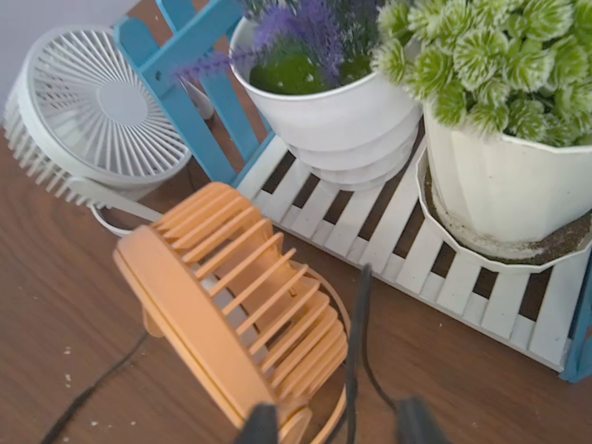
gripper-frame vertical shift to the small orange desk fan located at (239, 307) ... down 36 mm
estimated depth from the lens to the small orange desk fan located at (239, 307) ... 183 mm
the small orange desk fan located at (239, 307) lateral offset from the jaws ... left 37 mm
